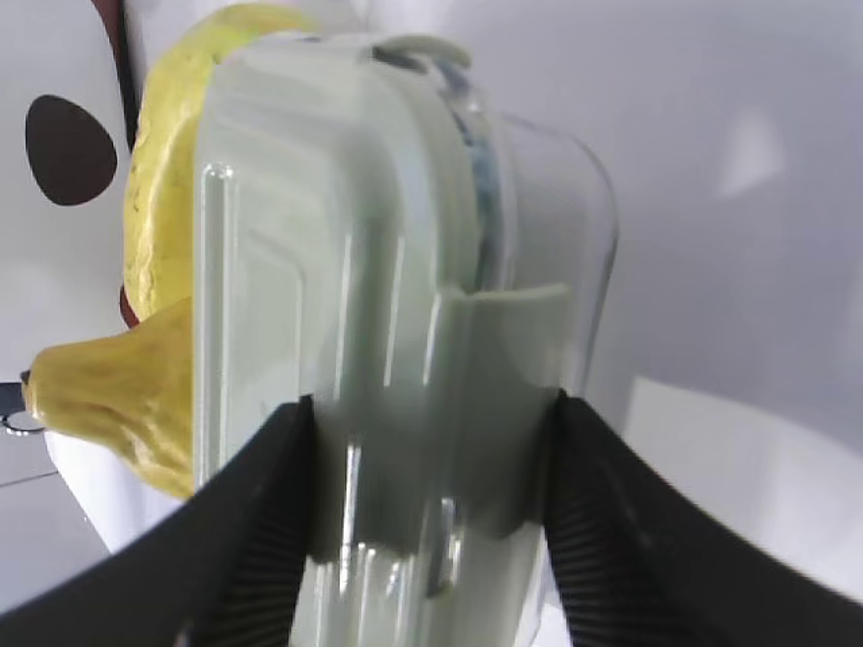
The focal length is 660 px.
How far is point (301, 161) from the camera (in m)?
0.11
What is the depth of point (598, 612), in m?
0.09
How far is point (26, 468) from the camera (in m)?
1.10
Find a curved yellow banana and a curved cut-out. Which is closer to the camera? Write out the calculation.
Curved yellow banana: pixel (157, 209), depth ≈ 26.2 cm
Curved cut-out: pixel (70, 147), depth ≈ 32.1 cm
Depths: 26.2 < 32.1
Answer: curved yellow banana
